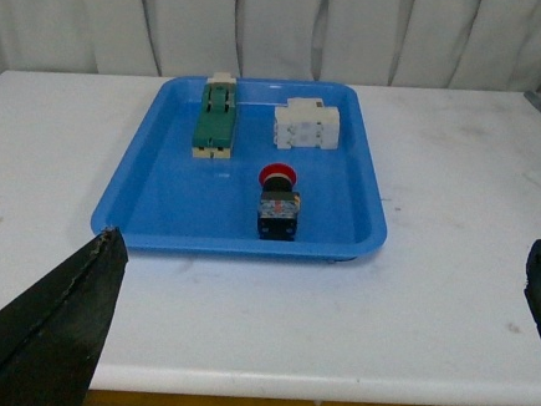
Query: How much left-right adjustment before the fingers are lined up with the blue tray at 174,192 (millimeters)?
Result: 113 millimeters left
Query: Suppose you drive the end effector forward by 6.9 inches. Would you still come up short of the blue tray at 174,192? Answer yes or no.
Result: yes
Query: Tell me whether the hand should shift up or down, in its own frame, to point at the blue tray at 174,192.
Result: down
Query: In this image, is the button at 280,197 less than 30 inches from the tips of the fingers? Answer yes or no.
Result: yes
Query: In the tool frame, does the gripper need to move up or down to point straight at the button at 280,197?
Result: down
